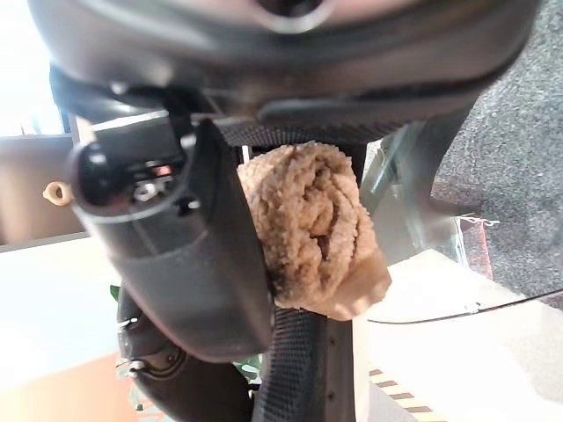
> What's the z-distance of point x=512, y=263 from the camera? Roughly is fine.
Roughly 53 cm
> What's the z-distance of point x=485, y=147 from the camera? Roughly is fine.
Roughly 54 cm
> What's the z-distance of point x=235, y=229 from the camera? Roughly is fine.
Roughly 7 cm
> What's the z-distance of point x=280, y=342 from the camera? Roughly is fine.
Roughly 16 cm
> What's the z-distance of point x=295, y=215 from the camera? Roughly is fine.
Roughly 9 cm
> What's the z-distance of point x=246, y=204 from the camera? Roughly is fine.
Roughly 7 cm
